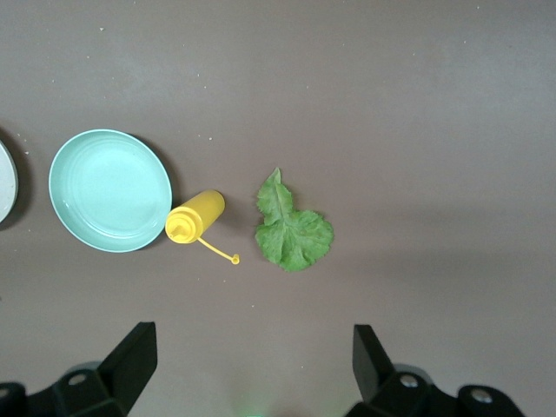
Along the tool axis, the lettuce sits beyond the tool tip by 38.1 cm.
The horizontal offset in the image from the tool tip to the lettuce is 3.3 cm to the right.
